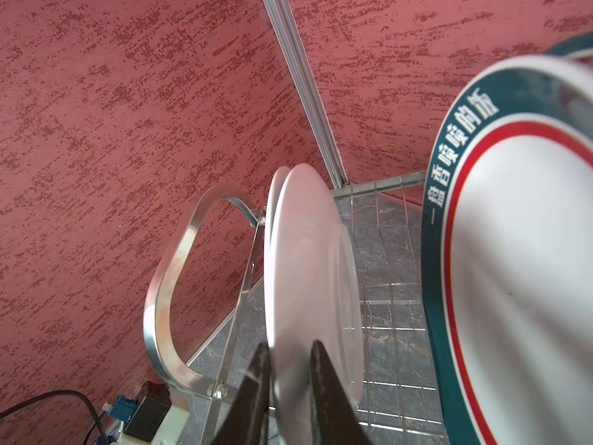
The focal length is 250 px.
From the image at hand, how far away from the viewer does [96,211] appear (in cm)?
41.7

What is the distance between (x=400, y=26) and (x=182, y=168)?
17.00 inches

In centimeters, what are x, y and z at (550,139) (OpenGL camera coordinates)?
(9.5, 2.9, -9.7)

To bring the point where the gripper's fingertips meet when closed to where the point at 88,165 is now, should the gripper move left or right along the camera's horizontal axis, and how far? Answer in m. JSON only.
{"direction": "left", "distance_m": 0.333}

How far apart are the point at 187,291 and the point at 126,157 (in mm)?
310

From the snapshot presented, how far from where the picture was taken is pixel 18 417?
44.9 cm

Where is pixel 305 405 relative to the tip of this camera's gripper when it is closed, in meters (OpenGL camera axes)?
(0.008, -0.017, -0.001)

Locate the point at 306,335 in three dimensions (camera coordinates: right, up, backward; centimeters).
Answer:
(0.4, -4.6, -11.0)

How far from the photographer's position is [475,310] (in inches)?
6.77

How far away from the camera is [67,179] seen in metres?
0.378

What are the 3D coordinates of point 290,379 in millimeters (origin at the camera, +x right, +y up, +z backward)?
(-2, -54, -94)

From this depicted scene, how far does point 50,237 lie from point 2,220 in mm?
59

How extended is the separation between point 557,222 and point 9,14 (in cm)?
55.3

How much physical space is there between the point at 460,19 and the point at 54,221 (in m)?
0.643

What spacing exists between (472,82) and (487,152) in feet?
0.117

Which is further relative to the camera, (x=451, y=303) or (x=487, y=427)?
(x=451, y=303)

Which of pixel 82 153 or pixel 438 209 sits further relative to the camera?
pixel 82 153

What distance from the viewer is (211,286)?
62.7cm

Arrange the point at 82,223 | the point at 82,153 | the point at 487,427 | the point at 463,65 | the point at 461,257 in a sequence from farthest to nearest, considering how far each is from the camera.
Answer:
1. the point at 82,223
2. the point at 82,153
3. the point at 463,65
4. the point at 461,257
5. the point at 487,427

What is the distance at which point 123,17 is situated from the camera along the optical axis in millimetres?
356

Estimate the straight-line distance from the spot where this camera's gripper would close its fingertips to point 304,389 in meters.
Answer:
0.015

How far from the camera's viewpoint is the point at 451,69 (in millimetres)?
364

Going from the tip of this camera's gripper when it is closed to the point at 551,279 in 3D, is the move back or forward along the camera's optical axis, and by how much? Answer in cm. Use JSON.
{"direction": "forward", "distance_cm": 1.8}

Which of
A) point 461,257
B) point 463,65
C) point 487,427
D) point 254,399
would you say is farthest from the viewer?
point 463,65

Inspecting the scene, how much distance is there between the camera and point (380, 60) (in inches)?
16.94

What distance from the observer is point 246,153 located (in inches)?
22.19
